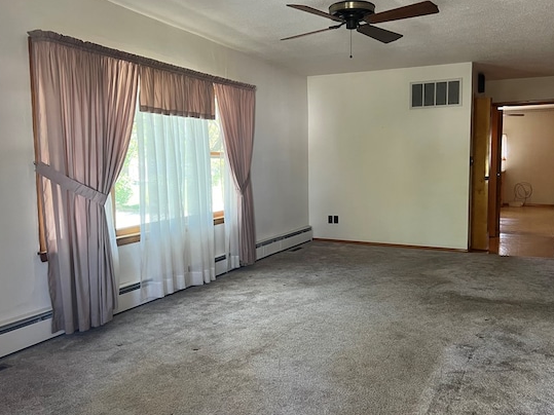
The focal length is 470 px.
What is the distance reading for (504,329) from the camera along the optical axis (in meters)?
3.43

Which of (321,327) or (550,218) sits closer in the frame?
(321,327)

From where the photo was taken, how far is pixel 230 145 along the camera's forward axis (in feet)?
16.9

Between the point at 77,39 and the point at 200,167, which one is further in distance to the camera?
the point at 200,167

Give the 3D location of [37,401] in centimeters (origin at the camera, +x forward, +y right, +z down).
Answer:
(259, -129, 104)

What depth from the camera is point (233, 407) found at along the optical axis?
246 cm

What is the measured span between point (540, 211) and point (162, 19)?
984 centimetres

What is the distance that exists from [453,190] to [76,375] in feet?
17.0

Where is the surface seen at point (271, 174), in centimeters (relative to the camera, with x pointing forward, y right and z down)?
(624, -7, -44)

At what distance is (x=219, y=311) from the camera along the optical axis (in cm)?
398

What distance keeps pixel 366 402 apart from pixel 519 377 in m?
0.96

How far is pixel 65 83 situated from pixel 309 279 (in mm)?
2933

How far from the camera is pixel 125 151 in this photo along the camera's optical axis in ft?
12.6

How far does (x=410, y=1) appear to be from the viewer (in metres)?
3.70

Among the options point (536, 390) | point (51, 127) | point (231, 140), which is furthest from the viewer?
point (231, 140)

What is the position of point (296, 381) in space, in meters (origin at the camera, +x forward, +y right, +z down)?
(2.72, 0.11, 1.00)

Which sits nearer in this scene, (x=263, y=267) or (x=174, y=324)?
(x=174, y=324)

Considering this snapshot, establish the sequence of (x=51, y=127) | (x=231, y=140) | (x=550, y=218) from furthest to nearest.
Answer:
(x=550, y=218)
(x=231, y=140)
(x=51, y=127)

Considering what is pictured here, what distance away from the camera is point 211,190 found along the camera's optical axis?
4919 millimetres

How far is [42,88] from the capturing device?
326cm

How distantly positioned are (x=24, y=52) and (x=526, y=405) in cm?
374

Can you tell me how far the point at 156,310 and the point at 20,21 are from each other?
241cm

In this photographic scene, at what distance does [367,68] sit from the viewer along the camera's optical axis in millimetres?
6472
